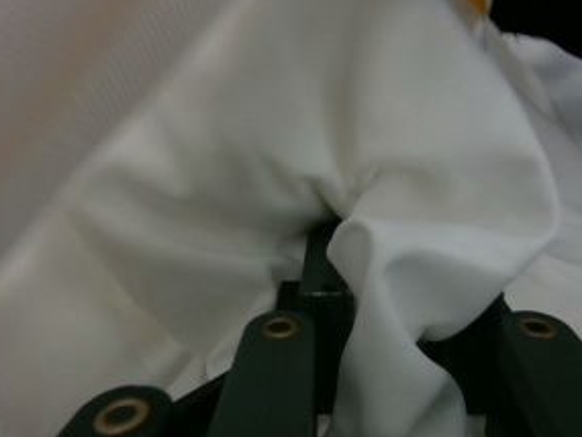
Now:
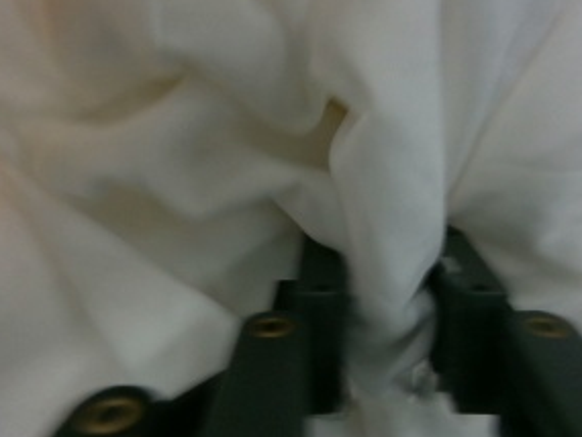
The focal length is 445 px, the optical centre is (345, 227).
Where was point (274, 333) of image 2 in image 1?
on the gripper
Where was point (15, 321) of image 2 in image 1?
out of view
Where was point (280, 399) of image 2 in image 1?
on the gripper
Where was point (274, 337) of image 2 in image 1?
on the gripper
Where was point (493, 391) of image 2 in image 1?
on the gripper
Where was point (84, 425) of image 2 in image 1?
on the gripper
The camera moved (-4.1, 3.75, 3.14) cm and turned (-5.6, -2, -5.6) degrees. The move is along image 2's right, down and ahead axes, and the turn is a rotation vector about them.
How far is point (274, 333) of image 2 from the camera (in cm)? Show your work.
Match in image 1: it moves with the camera, so can't triangulate
Estimated depth: about 7.2 cm
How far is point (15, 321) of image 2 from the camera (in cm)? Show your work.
Match in image 1: out of view, so can't triangulate
Estimated depth: about 10.4 cm
